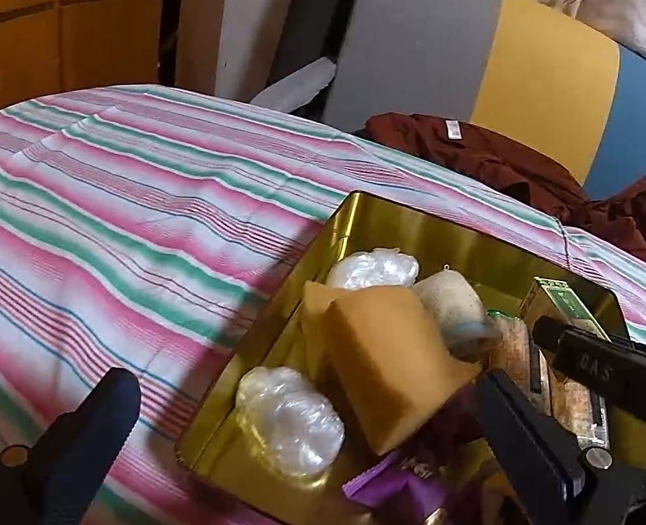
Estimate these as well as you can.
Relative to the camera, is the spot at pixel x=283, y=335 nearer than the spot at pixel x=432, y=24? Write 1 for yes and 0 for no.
1
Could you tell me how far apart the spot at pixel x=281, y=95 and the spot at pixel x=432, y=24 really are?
Taking depth into account, the spot at pixel x=281, y=95 and the spot at pixel x=432, y=24 are 49.5 centimetres apart.
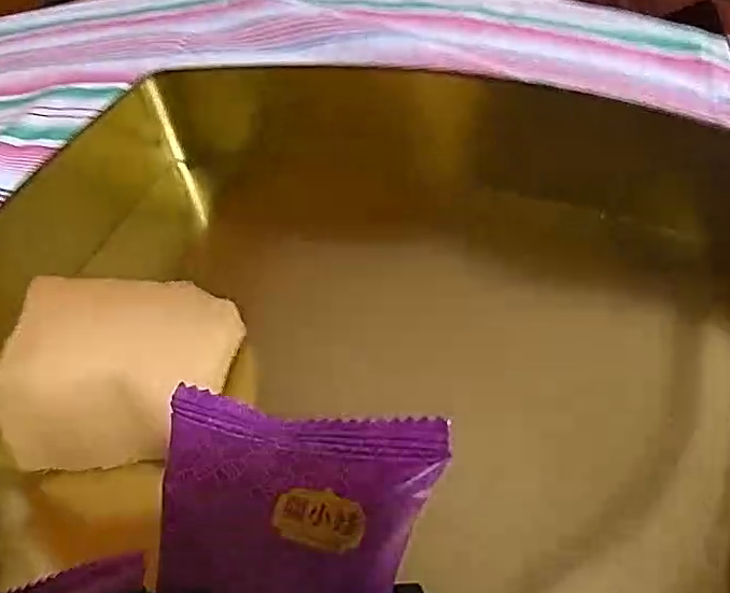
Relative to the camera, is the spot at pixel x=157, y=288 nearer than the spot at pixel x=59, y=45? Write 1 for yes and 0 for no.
1
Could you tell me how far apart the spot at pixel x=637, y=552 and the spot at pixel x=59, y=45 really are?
Taking depth into account, the spot at pixel x=637, y=552 and the spot at pixel x=59, y=45 are 52.2 centimetres apart.
